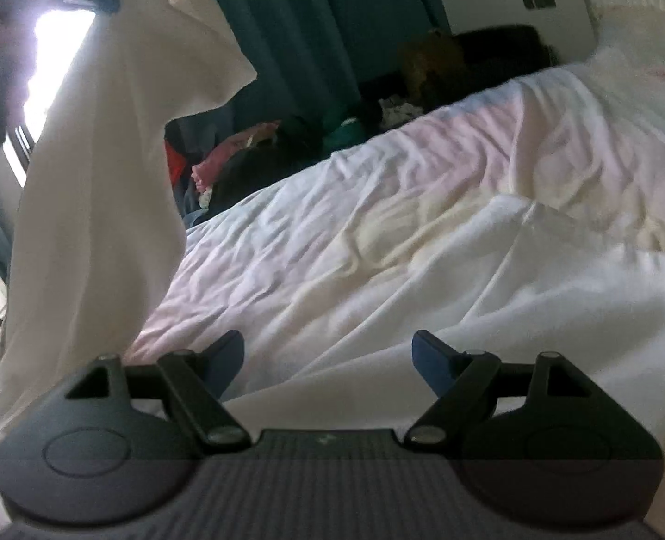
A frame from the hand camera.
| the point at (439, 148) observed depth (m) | 0.456 |
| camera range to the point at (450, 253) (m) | 0.291 |
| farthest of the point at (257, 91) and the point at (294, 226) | point at (257, 91) |
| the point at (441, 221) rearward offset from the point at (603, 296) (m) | 0.157 |
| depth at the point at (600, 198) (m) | 0.265 |
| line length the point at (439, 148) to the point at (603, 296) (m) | 0.339 |
